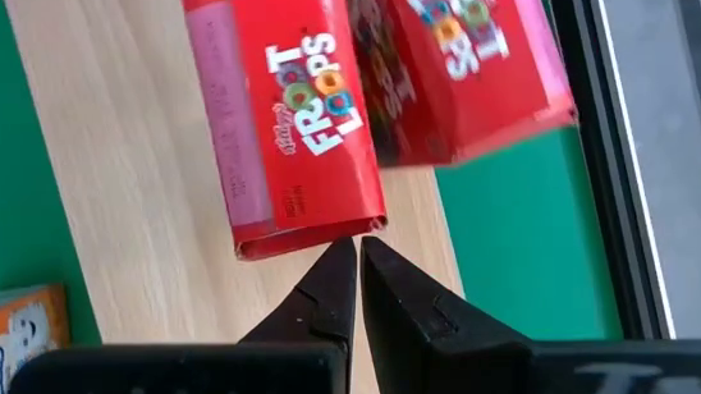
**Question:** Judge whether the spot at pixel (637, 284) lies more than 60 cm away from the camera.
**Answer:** no

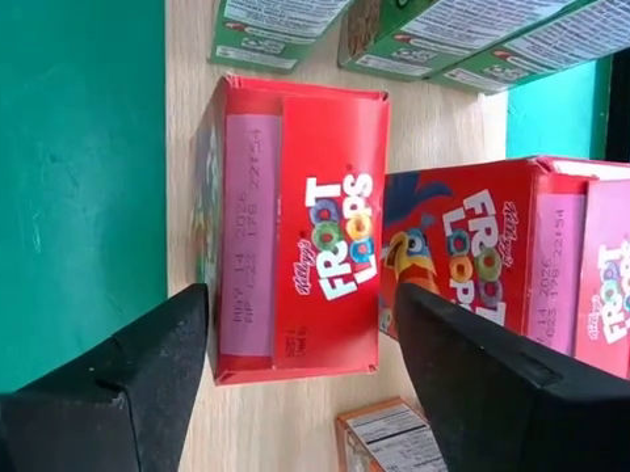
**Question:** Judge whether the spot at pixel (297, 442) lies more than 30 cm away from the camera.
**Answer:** no

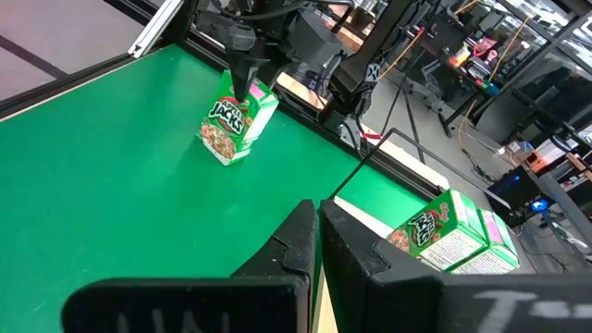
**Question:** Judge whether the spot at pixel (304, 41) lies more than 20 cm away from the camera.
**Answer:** yes

